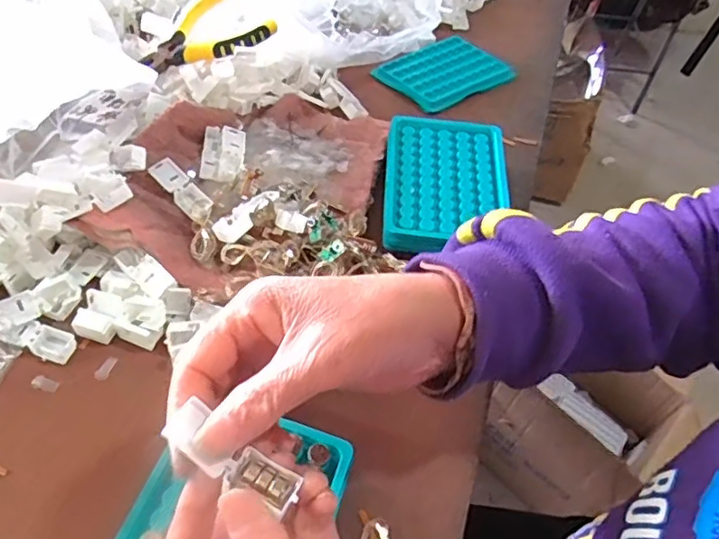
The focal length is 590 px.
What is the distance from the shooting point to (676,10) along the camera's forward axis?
1828 mm

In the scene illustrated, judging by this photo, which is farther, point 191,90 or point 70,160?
point 191,90

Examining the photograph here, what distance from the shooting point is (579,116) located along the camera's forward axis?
1383 millimetres

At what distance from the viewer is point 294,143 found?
51.9 centimetres

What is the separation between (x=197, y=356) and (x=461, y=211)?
28.9 centimetres

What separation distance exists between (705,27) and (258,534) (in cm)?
231.5

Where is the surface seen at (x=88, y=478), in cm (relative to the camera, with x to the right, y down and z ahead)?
(-15.7, 12.1, 33.5)

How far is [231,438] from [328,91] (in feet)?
1.37

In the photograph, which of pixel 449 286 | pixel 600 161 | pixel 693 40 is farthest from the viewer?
pixel 693 40

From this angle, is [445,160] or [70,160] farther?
[445,160]

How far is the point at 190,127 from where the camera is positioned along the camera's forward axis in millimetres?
481

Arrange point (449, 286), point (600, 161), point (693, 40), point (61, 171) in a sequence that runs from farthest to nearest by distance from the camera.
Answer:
1. point (693, 40)
2. point (600, 161)
3. point (61, 171)
4. point (449, 286)

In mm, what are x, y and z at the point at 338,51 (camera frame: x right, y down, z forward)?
(-20, -210, 557)

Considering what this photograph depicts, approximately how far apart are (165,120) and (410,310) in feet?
1.05

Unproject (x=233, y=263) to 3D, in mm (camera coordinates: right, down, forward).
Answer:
(-91, -4, 421)

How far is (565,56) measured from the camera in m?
1.54

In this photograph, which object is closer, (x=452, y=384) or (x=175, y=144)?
(x=452, y=384)

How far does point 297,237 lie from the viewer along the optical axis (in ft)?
1.42

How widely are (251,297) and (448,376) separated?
101 mm

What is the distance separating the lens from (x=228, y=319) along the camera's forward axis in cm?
23.8

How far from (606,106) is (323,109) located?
160.8cm

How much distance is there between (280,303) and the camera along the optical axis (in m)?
0.24

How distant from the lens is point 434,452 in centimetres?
37.0
